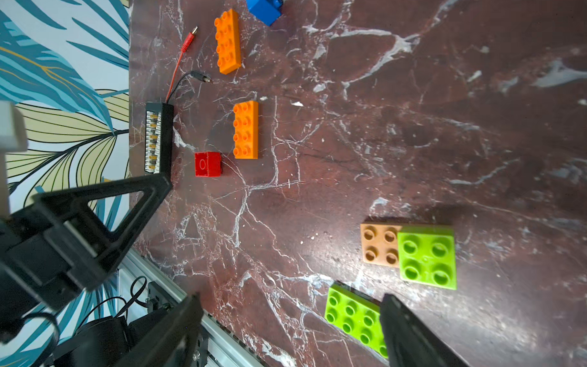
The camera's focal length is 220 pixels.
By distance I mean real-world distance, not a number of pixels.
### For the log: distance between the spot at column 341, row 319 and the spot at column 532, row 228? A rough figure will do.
15 cm

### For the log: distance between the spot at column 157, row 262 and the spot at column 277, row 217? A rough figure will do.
35 cm

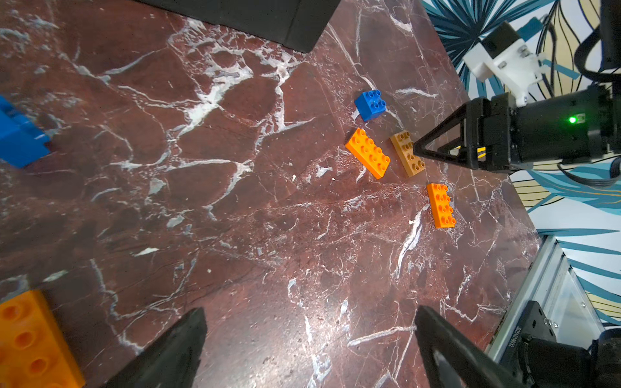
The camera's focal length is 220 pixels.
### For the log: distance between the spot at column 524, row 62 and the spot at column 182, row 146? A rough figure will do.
35 cm

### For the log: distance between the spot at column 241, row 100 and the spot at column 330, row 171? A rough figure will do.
13 cm

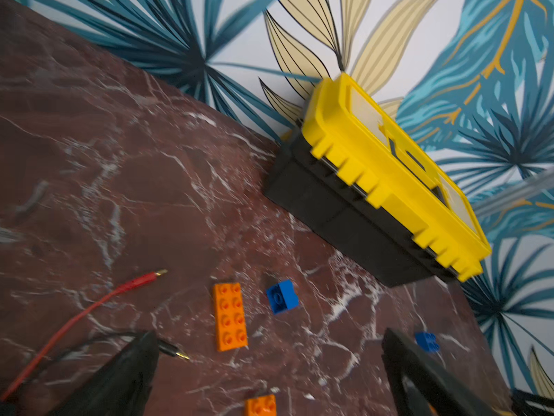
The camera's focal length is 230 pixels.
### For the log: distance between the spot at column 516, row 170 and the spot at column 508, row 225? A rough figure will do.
16 cm

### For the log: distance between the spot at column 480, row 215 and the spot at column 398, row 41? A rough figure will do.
65 cm

